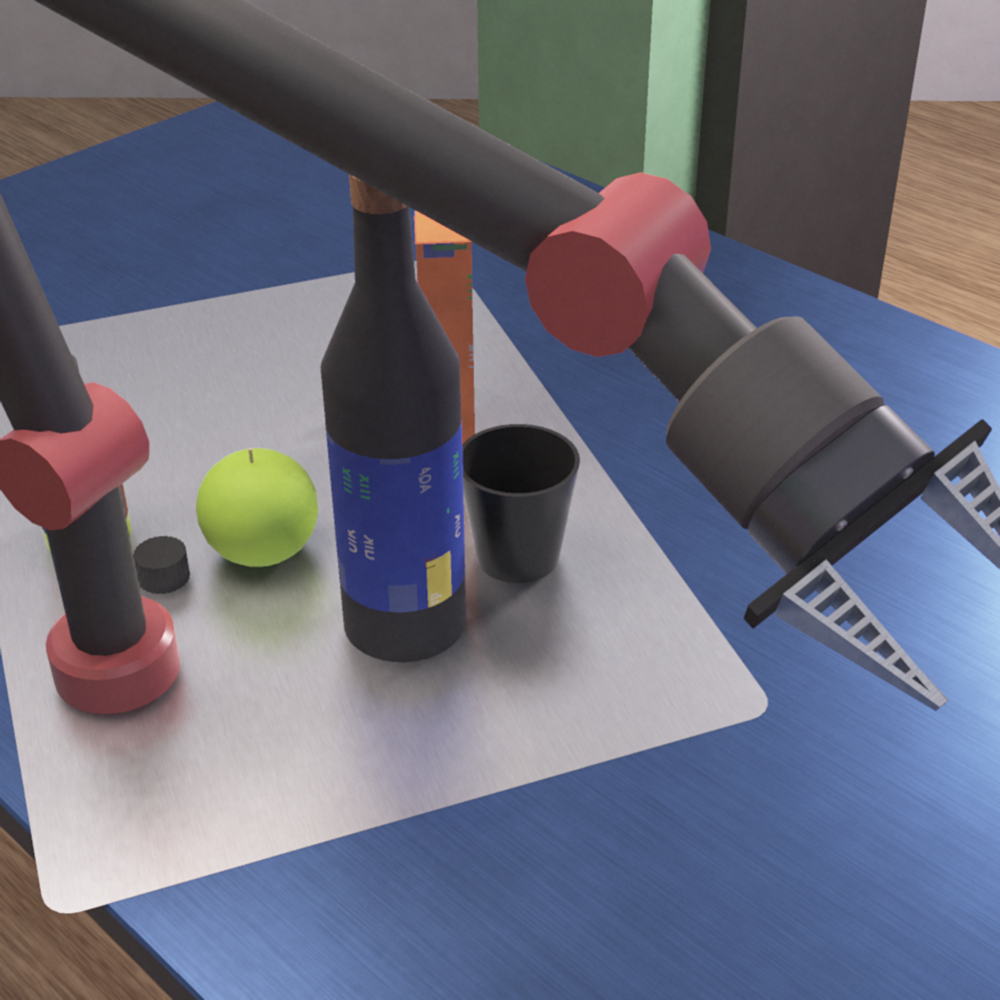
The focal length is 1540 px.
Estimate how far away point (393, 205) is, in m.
0.77
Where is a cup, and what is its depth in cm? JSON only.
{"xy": [521, 520], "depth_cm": 93.7}
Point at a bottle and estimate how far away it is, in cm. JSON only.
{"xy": [394, 448], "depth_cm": 82.6}
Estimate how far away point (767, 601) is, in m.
0.58
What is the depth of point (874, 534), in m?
1.02
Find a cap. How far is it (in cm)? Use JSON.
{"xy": [161, 564], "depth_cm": 96.3}
